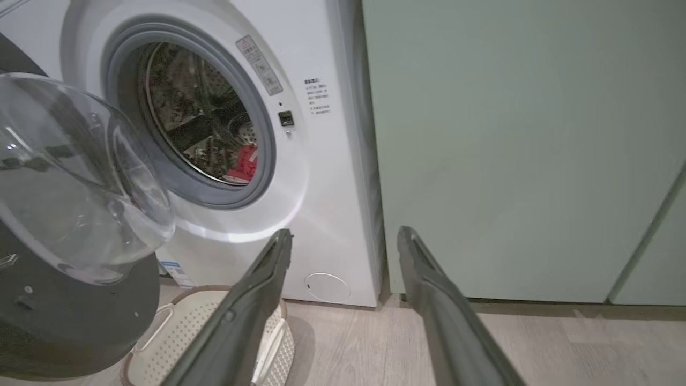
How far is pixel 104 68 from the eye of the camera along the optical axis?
0.42 metres

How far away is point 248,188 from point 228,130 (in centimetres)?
36.4

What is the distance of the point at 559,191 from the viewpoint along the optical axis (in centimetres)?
37.9

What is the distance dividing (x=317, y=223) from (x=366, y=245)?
105 mm

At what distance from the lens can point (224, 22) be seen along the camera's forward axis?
0.34m

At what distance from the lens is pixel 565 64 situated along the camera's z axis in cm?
29.3

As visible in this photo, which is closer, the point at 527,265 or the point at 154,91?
the point at 527,265

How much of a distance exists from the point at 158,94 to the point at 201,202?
0.28 meters

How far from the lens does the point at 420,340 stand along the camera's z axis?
56.7 centimetres

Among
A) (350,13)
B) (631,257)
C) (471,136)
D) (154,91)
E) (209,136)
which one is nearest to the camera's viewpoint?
(350,13)

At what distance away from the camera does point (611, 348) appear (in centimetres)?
48.9

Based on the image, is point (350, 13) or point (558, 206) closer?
point (350, 13)

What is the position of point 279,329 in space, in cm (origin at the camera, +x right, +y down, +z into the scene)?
(-11.1, 24.5, 47.0)

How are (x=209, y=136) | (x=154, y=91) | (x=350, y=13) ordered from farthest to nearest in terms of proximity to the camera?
(x=209, y=136)
(x=154, y=91)
(x=350, y=13)

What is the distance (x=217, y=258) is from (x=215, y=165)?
0.816 ft

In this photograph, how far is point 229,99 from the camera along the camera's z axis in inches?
28.93

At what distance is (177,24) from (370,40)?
0.902ft

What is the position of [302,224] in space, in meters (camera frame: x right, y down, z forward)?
(-0.076, 0.061, 0.511)

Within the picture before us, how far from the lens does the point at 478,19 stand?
0.28 metres

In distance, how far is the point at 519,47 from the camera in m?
0.29

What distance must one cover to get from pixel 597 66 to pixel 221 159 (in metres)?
0.79

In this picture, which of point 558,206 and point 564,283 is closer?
point 558,206

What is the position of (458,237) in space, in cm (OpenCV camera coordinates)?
(20.7, 7.7, 46.0)
